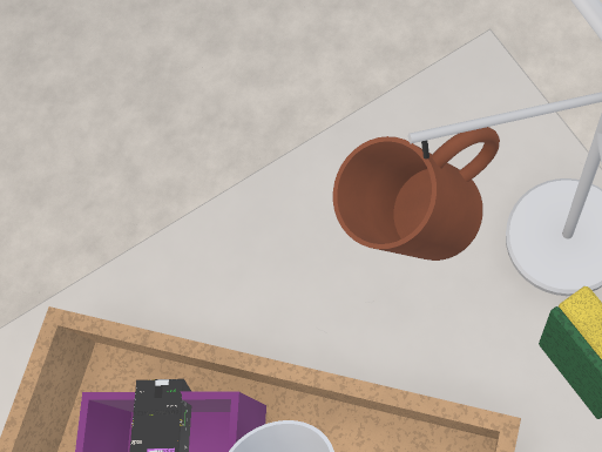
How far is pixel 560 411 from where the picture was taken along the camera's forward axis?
663 millimetres

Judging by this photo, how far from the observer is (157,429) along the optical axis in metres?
0.630

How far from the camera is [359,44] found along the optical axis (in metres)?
1.710

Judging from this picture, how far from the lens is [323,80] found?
1698mm

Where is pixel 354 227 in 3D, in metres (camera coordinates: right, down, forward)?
(0.034, 0.001, 0.503)

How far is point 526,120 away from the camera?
757mm

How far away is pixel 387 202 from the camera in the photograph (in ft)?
1.846

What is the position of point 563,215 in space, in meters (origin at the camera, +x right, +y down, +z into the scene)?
(0.234, -0.010, 0.704)

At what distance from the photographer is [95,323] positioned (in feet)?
2.273

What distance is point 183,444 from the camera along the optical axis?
640 mm

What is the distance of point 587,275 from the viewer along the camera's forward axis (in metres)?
0.683
